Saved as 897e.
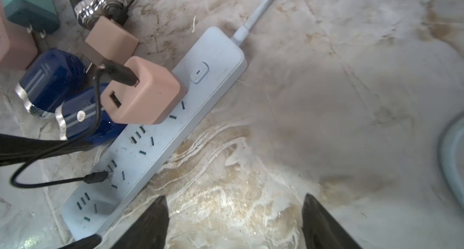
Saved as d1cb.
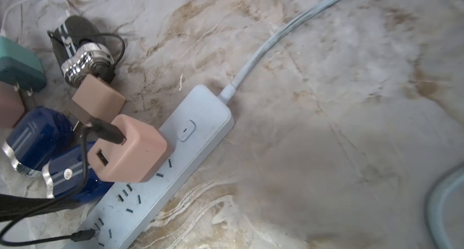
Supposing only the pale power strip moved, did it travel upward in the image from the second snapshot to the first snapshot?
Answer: Yes.
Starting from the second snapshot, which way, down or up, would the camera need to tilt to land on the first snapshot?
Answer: Down.
